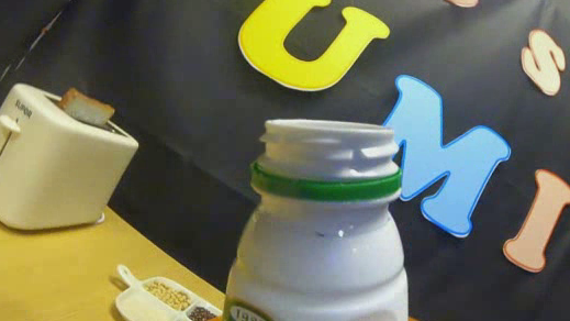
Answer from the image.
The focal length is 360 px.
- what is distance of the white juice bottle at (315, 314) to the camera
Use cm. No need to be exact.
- about 8cm
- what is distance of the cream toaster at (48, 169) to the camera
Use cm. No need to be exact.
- about 34cm
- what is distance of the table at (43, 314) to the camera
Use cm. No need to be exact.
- about 23cm
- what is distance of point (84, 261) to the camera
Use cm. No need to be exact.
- about 38cm
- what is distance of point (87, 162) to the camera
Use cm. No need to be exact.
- about 40cm
